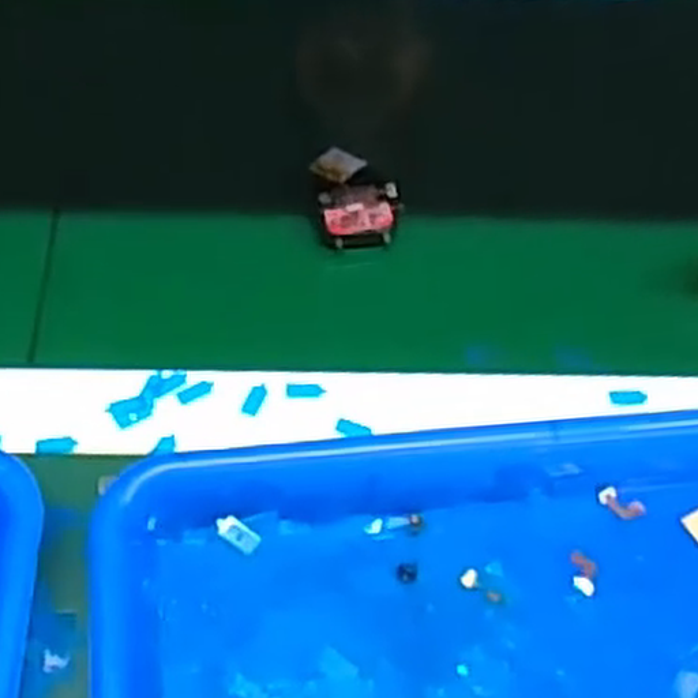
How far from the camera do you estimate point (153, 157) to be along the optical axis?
5.847 feet

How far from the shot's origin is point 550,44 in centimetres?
105.2

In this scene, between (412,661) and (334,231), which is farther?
(334,231)

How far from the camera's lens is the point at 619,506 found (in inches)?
15.85

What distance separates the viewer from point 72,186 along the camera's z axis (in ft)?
6.00

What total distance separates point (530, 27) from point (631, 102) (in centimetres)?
12.3

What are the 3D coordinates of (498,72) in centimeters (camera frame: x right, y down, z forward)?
(15.0, -28.0, 108.1)

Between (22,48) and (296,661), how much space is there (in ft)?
5.12

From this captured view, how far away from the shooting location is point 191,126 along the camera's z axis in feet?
5.60

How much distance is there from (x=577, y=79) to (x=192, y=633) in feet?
2.74

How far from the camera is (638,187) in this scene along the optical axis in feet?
3.49

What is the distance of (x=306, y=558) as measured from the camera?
0.38 metres

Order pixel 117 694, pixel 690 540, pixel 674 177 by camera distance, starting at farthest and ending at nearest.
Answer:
pixel 674 177 > pixel 690 540 > pixel 117 694

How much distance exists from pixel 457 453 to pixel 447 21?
0.78 meters

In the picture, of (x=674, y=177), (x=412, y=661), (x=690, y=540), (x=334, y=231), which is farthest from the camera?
(x=674, y=177)

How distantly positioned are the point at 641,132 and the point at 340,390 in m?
0.71

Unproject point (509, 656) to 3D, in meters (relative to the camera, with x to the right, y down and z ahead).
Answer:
(0.054, 0.105, 0.361)

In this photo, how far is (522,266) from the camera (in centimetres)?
49.6

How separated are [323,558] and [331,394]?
0.08 m

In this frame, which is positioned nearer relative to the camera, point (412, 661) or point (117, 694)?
point (117, 694)

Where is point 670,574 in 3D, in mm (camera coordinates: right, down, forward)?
(116, 82, 389)

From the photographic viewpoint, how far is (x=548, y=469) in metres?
0.40

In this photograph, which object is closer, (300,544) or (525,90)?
(300,544)
